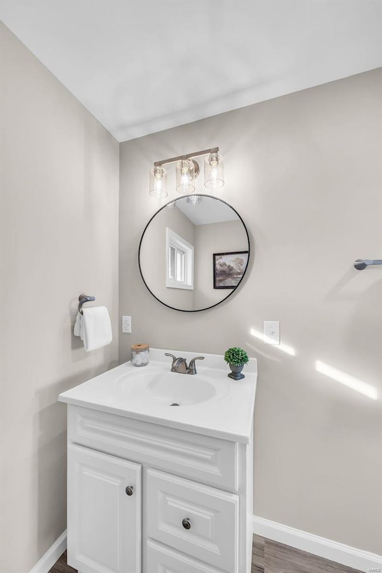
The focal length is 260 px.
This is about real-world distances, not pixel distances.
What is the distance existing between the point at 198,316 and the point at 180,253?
1.32ft

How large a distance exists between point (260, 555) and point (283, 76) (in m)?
2.41

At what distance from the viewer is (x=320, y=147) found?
1.33 meters

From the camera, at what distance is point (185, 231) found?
157 centimetres

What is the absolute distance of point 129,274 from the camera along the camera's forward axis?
1.74 meters

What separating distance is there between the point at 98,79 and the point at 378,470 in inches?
92.8

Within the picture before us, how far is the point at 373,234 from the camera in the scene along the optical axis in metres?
1.22

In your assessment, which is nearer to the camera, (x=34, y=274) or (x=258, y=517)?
(x=34, y=274)

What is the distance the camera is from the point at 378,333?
1.21 m

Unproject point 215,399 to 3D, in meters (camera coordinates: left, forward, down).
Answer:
(-0.10, 1.10, 0.48)

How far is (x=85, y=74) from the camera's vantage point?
128 cm

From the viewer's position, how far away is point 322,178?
1.32 metres

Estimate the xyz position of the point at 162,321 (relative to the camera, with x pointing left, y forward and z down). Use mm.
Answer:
(186, 1645, 225)

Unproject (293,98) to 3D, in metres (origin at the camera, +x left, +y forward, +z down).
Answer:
(-0.56, 1.38, -1.01)

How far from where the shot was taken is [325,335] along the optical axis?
1.30 metres

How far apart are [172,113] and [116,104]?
1.06ft

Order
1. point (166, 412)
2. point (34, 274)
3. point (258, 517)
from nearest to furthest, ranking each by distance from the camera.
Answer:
point (166, 412), point (34, 274), point (258, 517)

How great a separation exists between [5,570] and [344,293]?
73.8 inches

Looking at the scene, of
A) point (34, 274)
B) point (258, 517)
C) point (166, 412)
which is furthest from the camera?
point (258, 517)

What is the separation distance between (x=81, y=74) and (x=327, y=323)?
176cm

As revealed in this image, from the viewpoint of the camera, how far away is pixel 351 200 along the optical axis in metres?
1.27

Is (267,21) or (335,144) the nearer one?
(267,21)

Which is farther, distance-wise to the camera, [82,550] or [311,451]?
[311,451]
